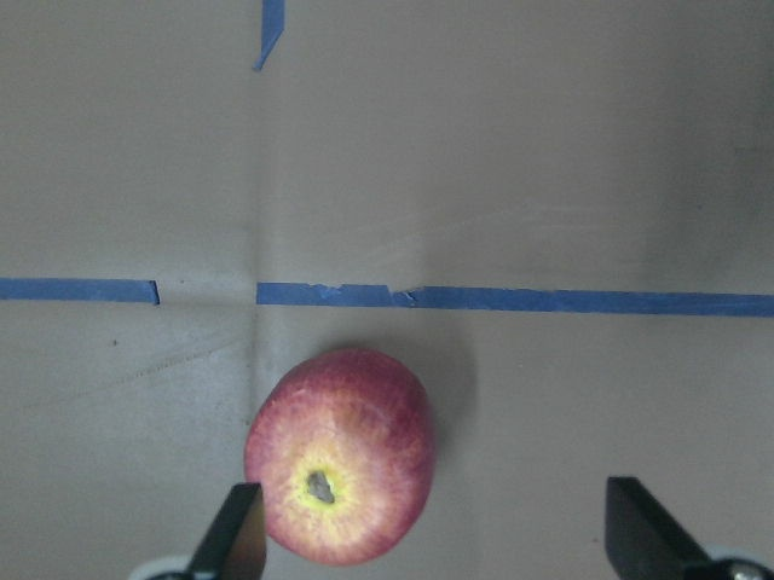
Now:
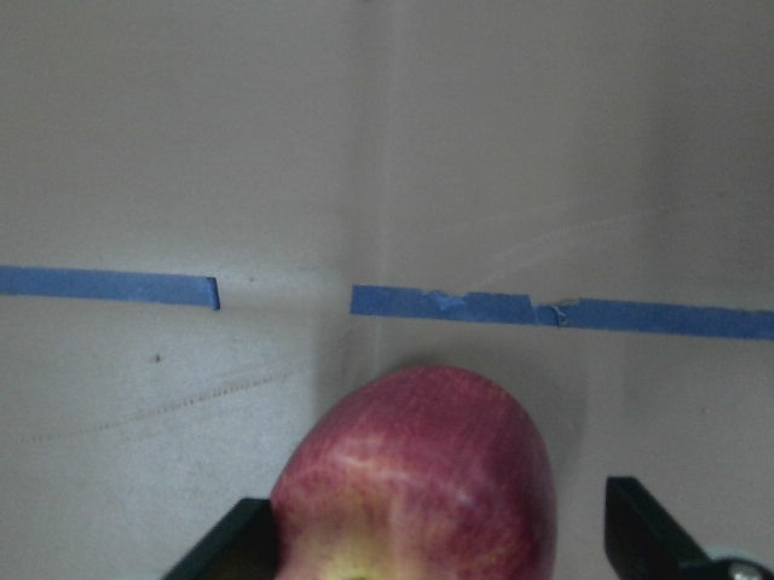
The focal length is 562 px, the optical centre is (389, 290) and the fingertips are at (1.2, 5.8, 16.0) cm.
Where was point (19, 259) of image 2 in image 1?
[9, 272]
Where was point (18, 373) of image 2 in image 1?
[11, 358]
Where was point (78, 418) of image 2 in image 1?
[56, 390]
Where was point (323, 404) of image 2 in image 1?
[239, 371]
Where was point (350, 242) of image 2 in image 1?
[253, 250]
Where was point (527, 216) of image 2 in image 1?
[383, 227]
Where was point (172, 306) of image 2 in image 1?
[124, 303]
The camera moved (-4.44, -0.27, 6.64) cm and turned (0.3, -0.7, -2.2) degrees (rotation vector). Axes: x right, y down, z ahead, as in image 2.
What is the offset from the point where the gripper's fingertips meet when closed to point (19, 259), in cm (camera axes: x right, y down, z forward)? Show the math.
Match in image 1: (9, 272)
Lens distortion: small
With the camera's turn undone = (9, 272) rotated by (-0.3, 0.7, 2.2) degrees = (20, 261)
Shift in y = 261 - 259 = 2 px, too small to triangulate
Depth by eye ~ 19.4 cm
Right of the camera = (x - centre x) * depth / focal length = (19 - 389) * 19.4 / 562 = -12.8 cm
Down from the camera = (y - centre y) * depth / focal length = (259 - 290) * 19.4 / 562 = -1.1 cm
Offset = (right, down, depth) - fingertips = (-12.8, -1.1, 19.4) - (1.2, 5.8, 16.0) = (-14.0, -6.9, 3.4) cm
Would the fingertips close on that exact spot? no
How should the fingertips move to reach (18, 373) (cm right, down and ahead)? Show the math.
Match in image 1: (11, 358)
Lens distortion: small
With the camera's turn undone = (11, 358) rotated by (-0.3, 0.7, 2.2) degrees = (18, 346)
Shift in y = 346 - 373 = -27 px
Pixels from centre = 346 - 290 = 56 px
Depth = (focal length * move down - pixels from centre * move ahead) / shift = (562 * (-0.27) - 56 * 6.64) / (-27) = (-151.74 - 371.84) / (-27) = -523.58 / (-27) = 19.4 cm
Right of the camera = (x - centre x) * depth / focal length = (18 - 389) * 19.4 / 562 = -12.8 cm
Down from the camera = (y - centre y) * depth / focal length = (373 - 290) * 19.4 / 562 = 2.9 cm
Offset = (right, down, depth) - fingertips = (-12.8, 2.9, 19.4) - (1.2, 5.8, 16.0) = (-14.0, -2.9, 3.4) cm
Would the fingertips close on that exact spot? no
